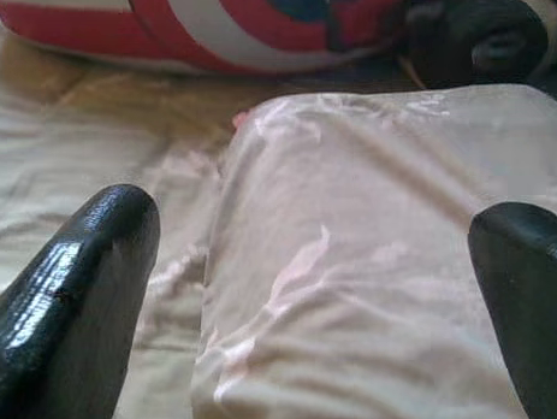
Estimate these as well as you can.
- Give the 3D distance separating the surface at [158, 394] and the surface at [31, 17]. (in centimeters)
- Roughly 54.2 cm
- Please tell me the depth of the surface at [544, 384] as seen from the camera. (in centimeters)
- Roughly 7.9 cm
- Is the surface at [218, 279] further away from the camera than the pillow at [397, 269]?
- Yes
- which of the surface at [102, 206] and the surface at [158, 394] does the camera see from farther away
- The surface at [158, 394]
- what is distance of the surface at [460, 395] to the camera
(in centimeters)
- Roughly 26.2 cm
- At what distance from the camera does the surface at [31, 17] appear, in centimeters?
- Roughly 64.0 cm
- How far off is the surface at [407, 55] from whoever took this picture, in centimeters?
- Roughly 69.3 cm
